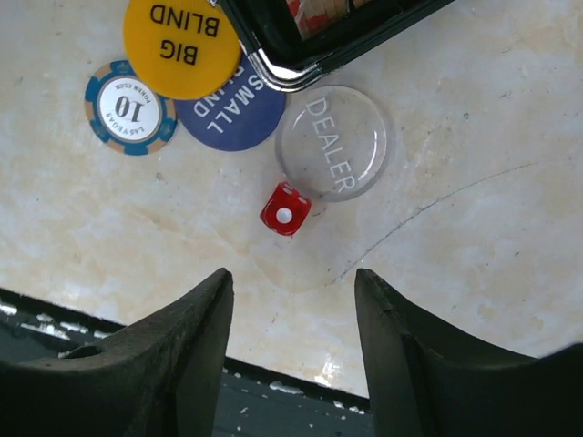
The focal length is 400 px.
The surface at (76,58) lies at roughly 7 in from the camera.
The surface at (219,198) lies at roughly 7 in from the camera.
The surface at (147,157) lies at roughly 7 in from the camera.
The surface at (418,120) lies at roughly 7 in from the camera.
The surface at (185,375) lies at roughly 3 in from the camera.
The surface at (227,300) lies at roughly 5 in from the camera.
